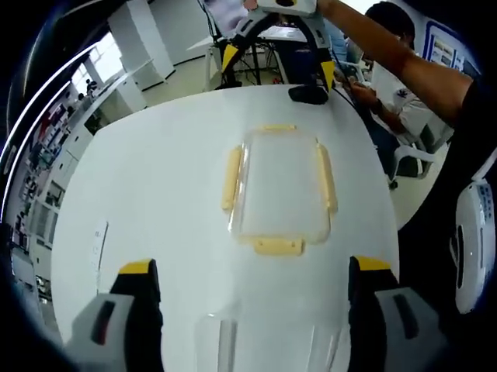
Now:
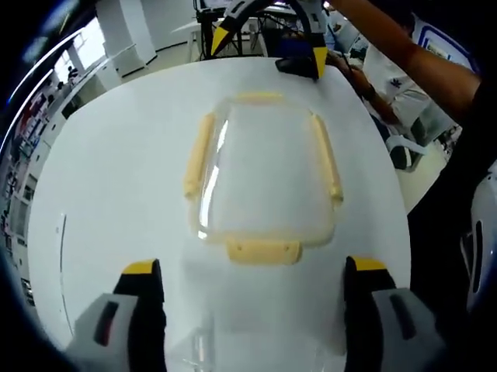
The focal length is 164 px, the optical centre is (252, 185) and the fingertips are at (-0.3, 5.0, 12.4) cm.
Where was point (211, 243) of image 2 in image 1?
[242, 242]
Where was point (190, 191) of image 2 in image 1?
[227, 207]
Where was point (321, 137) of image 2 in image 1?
[322, 163]
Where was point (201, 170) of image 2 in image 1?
[234, 191]
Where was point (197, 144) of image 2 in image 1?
[229, 171]
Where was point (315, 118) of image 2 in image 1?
[319, 147]
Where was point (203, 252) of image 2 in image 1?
[236, 248]
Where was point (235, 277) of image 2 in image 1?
[259, 265]
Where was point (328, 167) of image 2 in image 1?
[325, 186]
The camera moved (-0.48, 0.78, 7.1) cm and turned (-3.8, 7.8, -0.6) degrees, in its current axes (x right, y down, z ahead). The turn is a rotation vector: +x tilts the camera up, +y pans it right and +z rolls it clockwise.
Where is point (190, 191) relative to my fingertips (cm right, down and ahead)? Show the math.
Match in image 1: (227, 207)
Lens distortion: too large to triangulate
Depth ≈ 16.0 cm
Right of the camera ≈ -6.3 cm
Down from the camera ≈ 0.7 cm
From the fingertips = (right, down, depth) − fingertips = (-6.3, 0.7, 16.0) − (-0.3, 5.0, 12.4) = (-6.0, -4.3, 3.6) cm
Would closing now pinch that exact spot? no
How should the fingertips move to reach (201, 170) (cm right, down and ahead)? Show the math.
Match in image 1: (234, 191)
Lens distortion: too large to triangulate
Depth ≈ 17.4 cm
Right of the camera ≈ -5.6 cm
Down from the camera ≈ -1.7 cm
From the fingertips = (right, down, depth) − fingertips = (-5.6, -1.7, 17.4) − (-0.3, 5.0, 12.4) = (-5.3, -6.7, 5.0) cm
Would closing now pinch that exact spot? no
